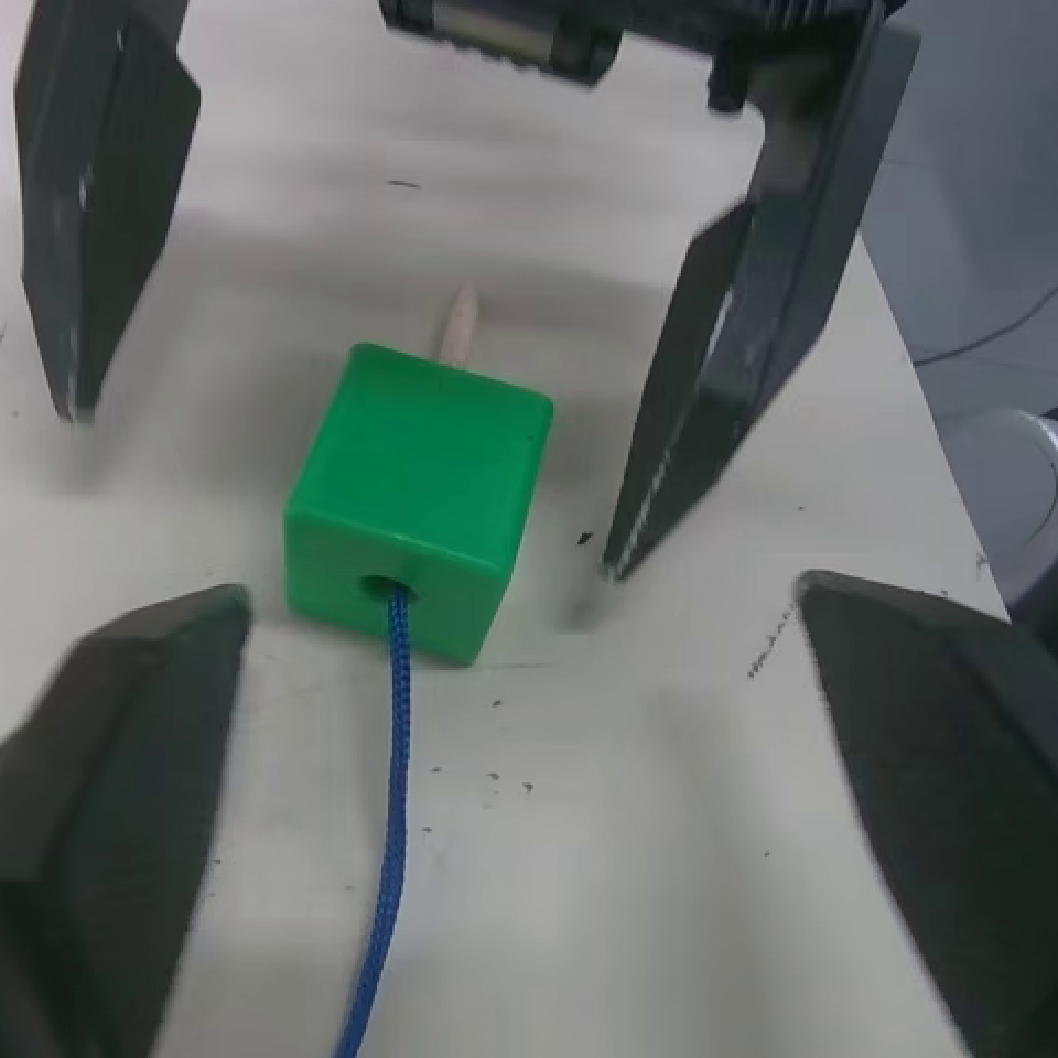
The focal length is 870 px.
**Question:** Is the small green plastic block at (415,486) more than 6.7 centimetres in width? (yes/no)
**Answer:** no

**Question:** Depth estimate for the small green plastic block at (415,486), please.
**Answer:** 108 millimetres

